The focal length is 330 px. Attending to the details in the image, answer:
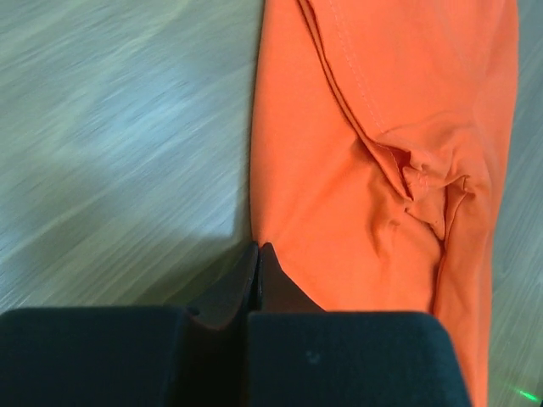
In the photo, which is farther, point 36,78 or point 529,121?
point 529,121

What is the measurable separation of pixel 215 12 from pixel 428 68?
14.7 centimetres

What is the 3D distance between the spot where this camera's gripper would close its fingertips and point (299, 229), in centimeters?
2.3

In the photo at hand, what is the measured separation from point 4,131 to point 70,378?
0.105m

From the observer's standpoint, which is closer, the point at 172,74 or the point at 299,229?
the point at 172,74

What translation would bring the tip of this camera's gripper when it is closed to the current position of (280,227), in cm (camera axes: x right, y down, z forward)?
(0.9, -0.7, 0.4)

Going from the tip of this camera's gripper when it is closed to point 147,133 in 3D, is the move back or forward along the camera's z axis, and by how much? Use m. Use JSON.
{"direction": "back", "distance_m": 0.025}

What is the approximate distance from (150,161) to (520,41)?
1.083ft

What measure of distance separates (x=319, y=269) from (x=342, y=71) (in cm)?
10.2

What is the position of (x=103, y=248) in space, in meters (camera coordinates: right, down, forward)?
(-0.061, 0.015, 0.118)

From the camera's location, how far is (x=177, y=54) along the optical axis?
0.129 meters

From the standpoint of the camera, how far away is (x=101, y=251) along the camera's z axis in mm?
118

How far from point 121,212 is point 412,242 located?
173mm

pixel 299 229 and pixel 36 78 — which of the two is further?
pixel 299 229

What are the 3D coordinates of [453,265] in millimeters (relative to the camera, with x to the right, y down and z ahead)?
(125, 40, 230)

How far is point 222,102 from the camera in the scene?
0.140m

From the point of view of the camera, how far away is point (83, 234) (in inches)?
4.52

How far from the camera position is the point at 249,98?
147 mm

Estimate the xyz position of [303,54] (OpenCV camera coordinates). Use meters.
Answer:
(0.014, -0.075, 0.160)

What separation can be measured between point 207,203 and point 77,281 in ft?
0.180

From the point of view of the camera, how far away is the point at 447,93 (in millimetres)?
226

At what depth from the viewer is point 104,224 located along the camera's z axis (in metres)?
0.118

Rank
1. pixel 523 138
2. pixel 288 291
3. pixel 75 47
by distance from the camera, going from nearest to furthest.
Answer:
pixel 288 291 → pixel 75 47 → pixel 523 138

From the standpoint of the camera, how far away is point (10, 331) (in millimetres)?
32

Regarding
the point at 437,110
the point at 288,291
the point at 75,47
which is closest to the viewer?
the point at 288,291

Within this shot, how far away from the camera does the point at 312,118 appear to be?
16.5 cm

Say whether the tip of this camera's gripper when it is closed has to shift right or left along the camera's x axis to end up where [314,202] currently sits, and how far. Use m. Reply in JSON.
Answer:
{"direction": "right", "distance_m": 0.026}
